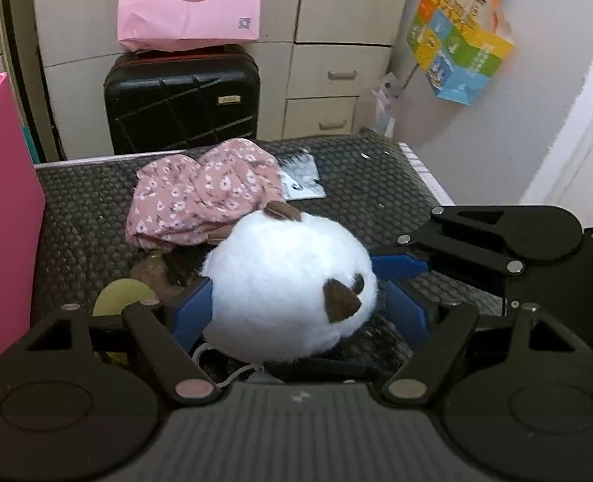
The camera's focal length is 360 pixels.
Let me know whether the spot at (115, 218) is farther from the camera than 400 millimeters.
No.
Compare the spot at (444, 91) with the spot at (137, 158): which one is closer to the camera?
The spot at (137, 158).
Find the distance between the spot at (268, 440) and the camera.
About 47 millimeters.
